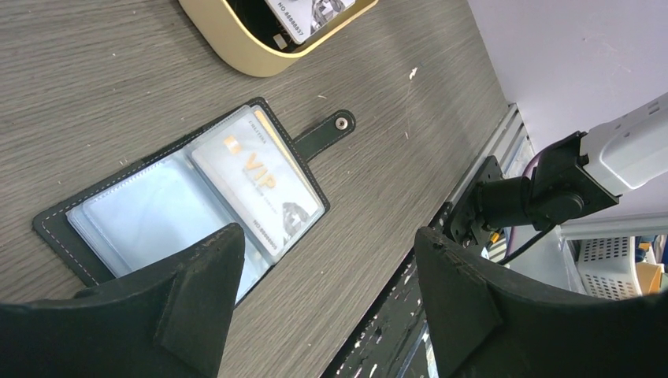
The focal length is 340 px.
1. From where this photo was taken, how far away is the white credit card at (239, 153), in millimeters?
Around 222 mm.
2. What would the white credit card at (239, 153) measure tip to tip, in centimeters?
I'd put the white credit card at (239, 153) at 9.3 cm.
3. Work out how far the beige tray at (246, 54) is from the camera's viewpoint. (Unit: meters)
0.220 m.
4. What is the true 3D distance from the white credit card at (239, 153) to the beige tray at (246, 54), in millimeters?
I get 64 mm.
